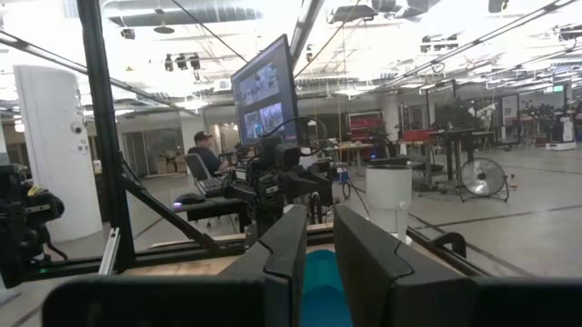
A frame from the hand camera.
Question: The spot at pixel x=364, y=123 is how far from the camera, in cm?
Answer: Roughly 412.8 cm from the viewpoint.

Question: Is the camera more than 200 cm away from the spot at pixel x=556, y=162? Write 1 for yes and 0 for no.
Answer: 1

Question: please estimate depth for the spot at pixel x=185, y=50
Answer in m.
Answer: Its depth is about 4.045 m.

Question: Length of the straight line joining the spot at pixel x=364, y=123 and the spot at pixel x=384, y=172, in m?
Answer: Somewhere around 3.595 m.

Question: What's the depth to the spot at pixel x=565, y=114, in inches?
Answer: 151.1 in or so.

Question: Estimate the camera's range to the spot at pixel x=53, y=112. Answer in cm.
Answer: Estimated at 345.8 cm.

